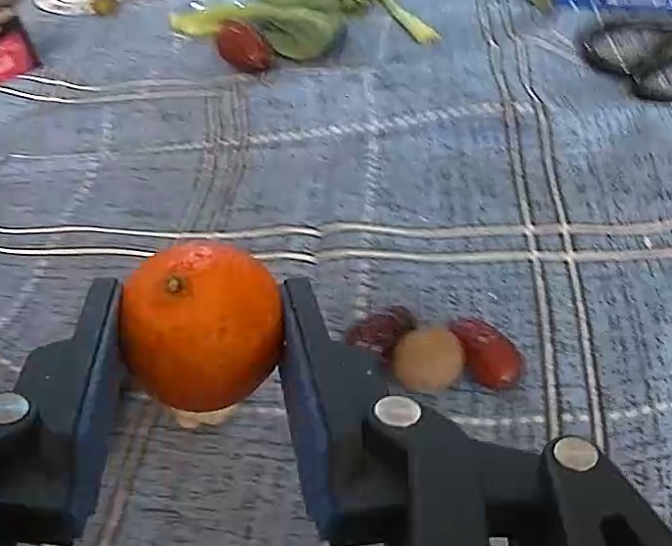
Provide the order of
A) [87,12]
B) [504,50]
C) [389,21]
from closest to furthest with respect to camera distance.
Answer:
[504,50] < [389,21] < [87,12]

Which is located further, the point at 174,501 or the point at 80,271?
the point at 80,271

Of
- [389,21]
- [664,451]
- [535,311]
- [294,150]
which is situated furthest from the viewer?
[389,21]

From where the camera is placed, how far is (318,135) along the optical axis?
11.75 inches

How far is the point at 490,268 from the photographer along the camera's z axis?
231 mm

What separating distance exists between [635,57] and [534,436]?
240mm

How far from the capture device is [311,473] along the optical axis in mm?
81

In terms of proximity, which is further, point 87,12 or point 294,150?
point 87,12

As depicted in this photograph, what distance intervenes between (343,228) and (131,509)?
0.139 m

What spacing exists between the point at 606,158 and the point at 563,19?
142 millimetres

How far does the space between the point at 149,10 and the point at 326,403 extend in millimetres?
466

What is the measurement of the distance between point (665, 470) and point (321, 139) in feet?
0.718

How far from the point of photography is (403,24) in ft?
1.226

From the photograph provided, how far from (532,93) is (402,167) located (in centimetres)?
8.2

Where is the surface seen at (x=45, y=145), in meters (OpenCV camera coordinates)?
(-0.177, -0.075, 0.333)

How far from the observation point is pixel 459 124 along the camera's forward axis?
0.278m

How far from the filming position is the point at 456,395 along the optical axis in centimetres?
19.7

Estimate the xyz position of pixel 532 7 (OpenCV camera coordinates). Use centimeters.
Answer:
(14.1, -16.9, 36.7)

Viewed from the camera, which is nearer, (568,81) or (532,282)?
(532,282)

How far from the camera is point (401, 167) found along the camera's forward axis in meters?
0.277

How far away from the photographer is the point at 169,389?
9.9 centimetres

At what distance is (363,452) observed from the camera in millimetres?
80

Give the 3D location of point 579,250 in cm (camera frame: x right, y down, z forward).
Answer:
(9.9, -0.5, 23.0)
